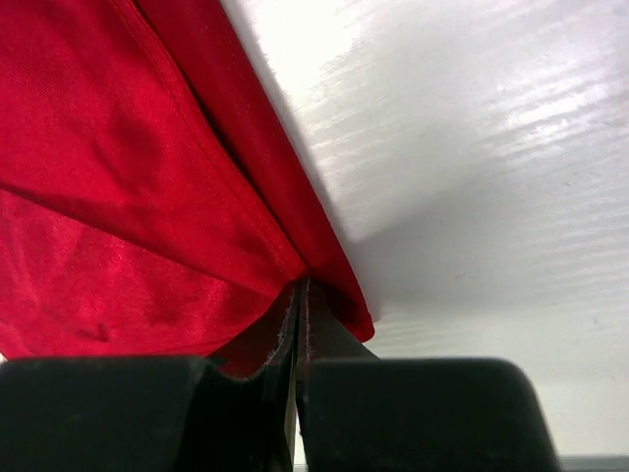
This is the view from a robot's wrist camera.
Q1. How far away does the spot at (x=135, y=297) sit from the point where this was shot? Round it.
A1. Around 7 inches

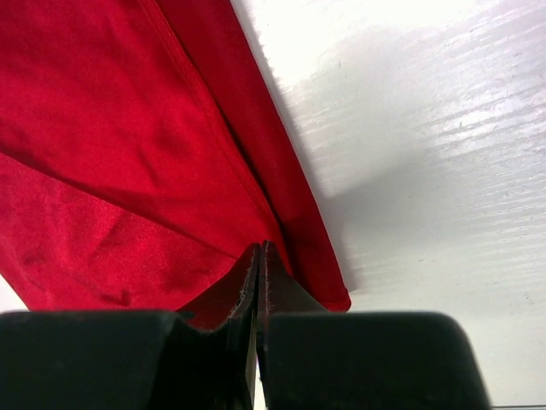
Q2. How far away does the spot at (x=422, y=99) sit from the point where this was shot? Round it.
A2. Around 5 inches

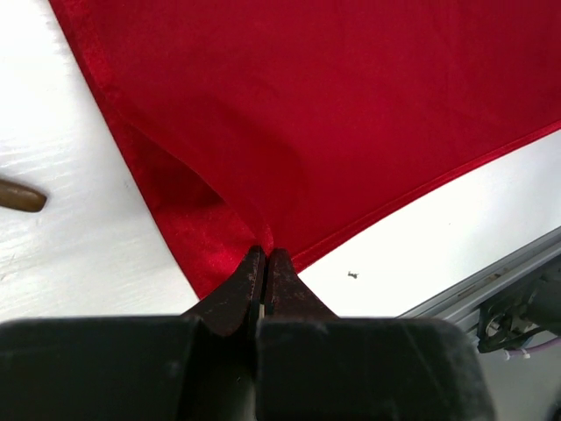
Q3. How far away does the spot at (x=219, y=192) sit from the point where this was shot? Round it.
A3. Around 8 inches

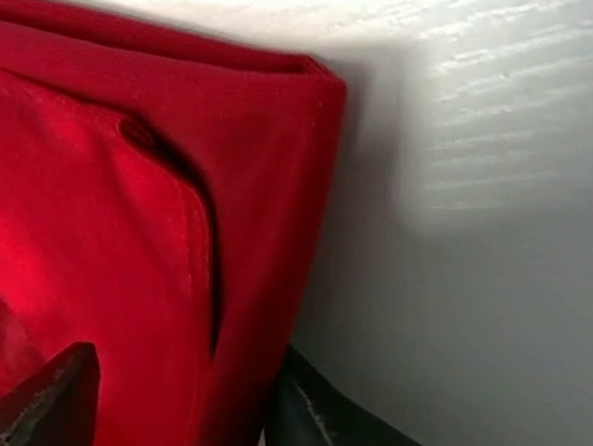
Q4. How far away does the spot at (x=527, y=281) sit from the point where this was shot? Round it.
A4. Around 4 inches

